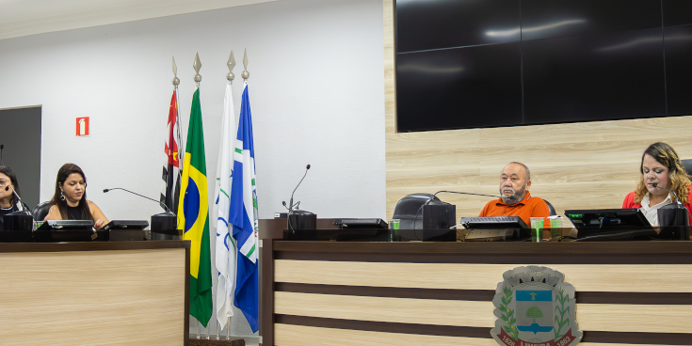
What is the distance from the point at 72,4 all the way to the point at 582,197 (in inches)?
199

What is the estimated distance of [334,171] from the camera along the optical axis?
24.3 feet

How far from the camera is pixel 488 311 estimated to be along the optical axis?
4.18 m

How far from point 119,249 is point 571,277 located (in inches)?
104

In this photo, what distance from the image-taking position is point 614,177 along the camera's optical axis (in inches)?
240

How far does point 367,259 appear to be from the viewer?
4571mm

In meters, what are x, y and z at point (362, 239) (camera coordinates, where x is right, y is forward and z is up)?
(0.09, 4.68, -0.35)

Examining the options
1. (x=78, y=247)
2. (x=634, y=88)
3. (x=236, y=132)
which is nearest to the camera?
(x=78, y=247)

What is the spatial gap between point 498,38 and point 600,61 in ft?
2.48

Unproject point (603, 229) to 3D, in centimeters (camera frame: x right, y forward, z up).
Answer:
(115, 402, -25)

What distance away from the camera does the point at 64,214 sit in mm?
5694

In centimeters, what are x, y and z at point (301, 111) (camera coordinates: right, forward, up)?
(-38, 761, 52)

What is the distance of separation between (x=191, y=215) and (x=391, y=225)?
2944 millimetres

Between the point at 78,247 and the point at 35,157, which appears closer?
the point at 78,247

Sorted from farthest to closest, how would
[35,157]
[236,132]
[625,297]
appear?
[35,157]
[236,132]
[625,297]

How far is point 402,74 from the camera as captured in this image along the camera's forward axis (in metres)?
6.83

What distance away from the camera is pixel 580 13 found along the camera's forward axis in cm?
622

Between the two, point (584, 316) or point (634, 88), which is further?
point (634, 88)

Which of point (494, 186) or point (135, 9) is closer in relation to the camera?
point (494, 186)

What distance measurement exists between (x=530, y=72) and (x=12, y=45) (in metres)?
5.63

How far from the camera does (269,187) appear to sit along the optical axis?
7.76 meters

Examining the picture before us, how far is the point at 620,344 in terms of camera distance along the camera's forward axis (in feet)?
12.8

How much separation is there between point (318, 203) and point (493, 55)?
195 centimetres
